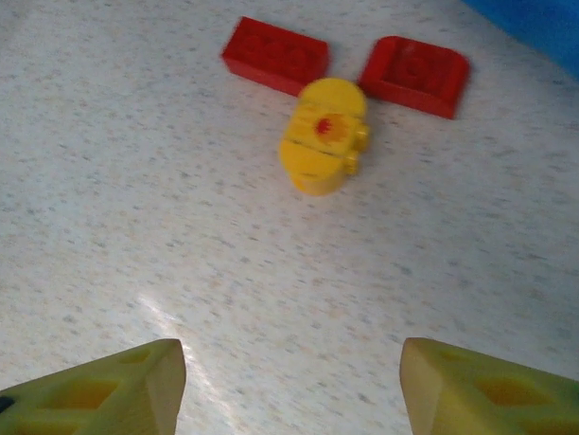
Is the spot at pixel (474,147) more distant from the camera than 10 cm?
Yes.
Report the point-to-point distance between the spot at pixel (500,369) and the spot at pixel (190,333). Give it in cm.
19.2 cm.
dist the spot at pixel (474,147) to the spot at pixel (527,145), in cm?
2.9 cm.
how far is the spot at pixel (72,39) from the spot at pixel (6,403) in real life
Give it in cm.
32.0 cm.
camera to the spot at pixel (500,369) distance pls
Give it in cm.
7.2 cm.
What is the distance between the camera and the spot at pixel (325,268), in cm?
22.2 cm.
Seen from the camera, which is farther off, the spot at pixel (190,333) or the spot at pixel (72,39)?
The spot at pixel (72,39).
